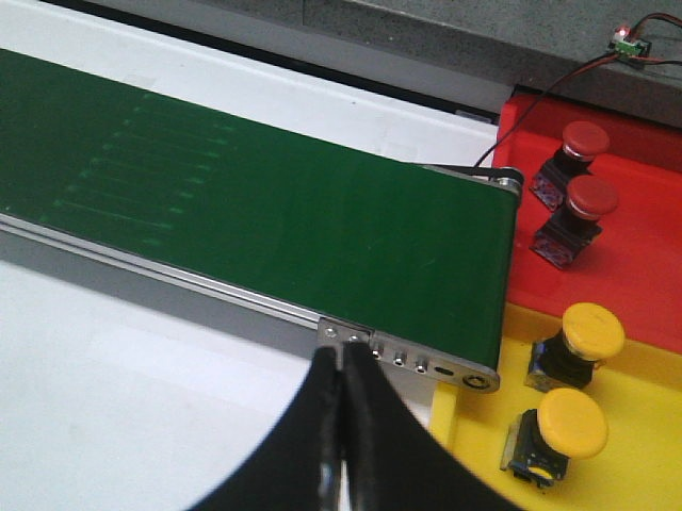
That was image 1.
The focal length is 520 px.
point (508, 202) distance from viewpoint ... 396 mm
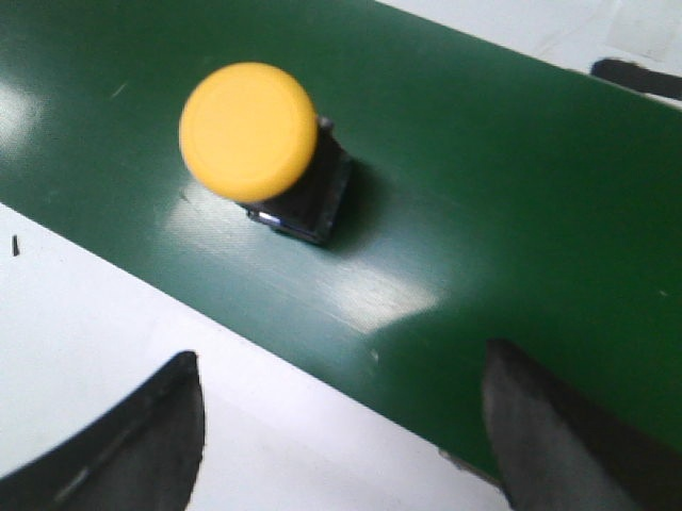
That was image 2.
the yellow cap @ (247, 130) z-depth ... 126 mm
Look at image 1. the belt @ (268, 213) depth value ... 367 mm
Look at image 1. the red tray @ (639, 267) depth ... 458 mm
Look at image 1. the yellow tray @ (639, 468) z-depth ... 355 mm
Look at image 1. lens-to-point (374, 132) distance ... 531 mm
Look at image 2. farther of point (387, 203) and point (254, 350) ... point (254, 350)
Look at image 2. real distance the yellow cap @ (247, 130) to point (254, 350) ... 175 mm
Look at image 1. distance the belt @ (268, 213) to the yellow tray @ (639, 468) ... 305 mm
